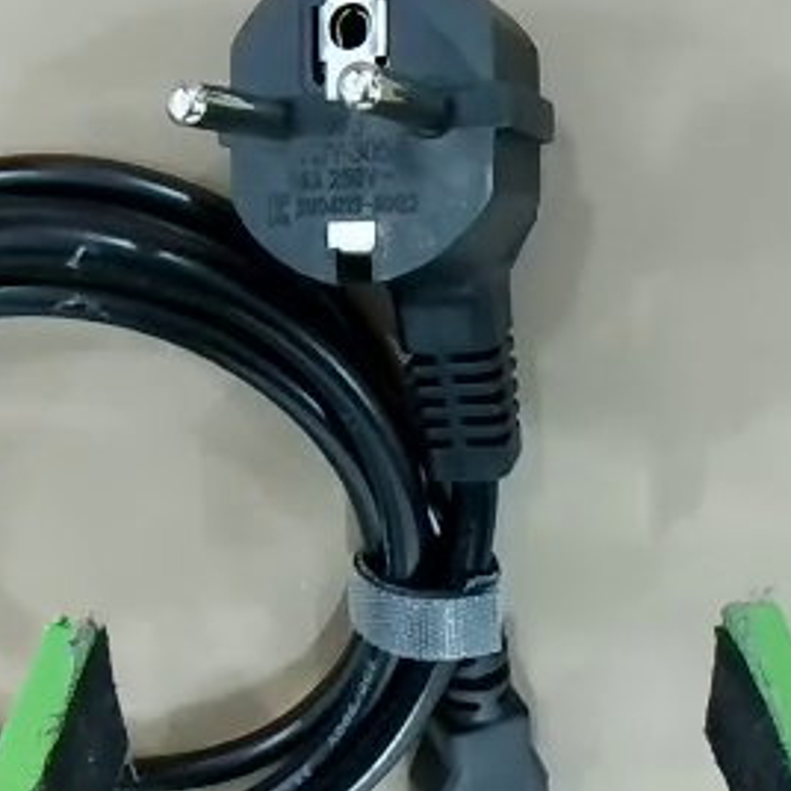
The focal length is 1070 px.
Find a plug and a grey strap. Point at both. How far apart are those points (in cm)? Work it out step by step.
Plug: at (382, 119), depth ≈ 11.1 cm
Grey strap: at (429, 627), depth ≈ 14.7 cm
Offset in the image plane ≈ 6.3 cm
Depth offset = 14.7 − 11.1 = 3.6 cm
Total distance = √(offset in the image plane² + depth offset²) = √(6.3² + 3.6²) = 7.3 cm
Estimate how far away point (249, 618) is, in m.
0.169
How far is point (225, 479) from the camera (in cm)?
16.1
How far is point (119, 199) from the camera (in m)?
0.138
